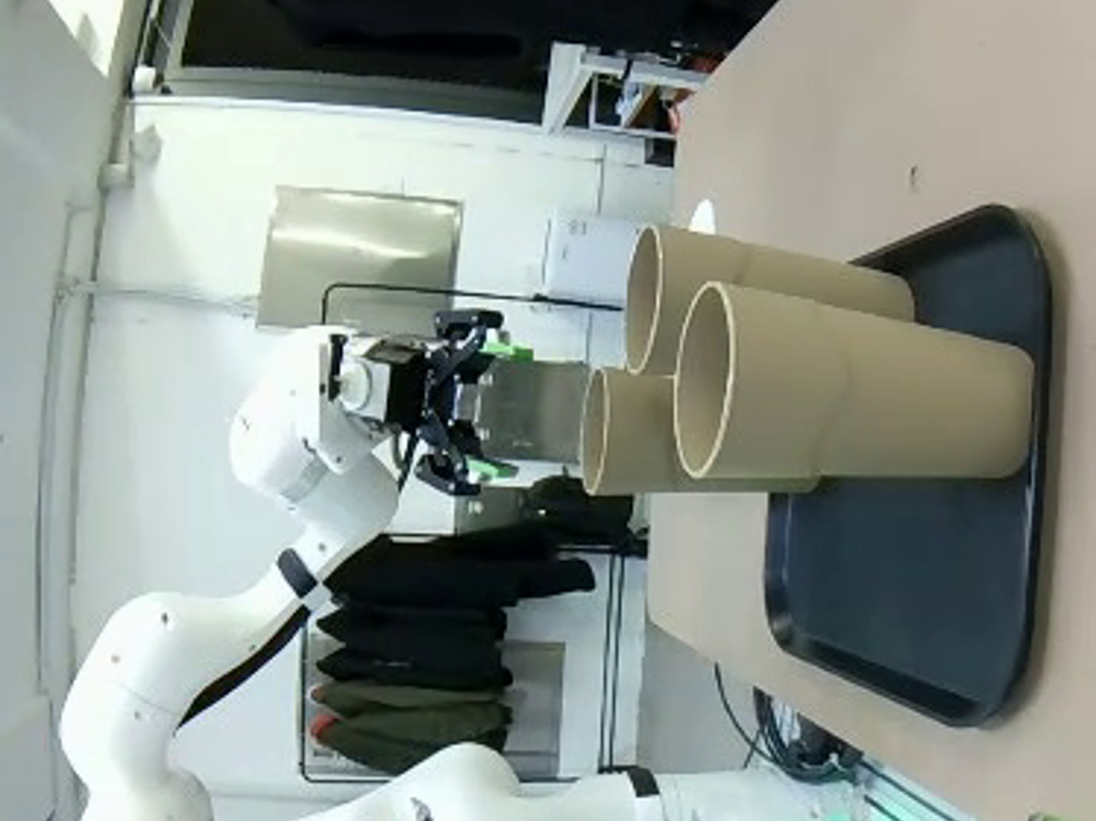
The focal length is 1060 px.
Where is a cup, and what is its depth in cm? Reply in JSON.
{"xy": [798, 391], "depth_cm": 43.3}
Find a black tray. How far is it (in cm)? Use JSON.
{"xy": [895, 582], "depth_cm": 62.0}
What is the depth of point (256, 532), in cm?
401.5
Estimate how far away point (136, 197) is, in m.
3.840
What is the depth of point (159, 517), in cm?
392.8
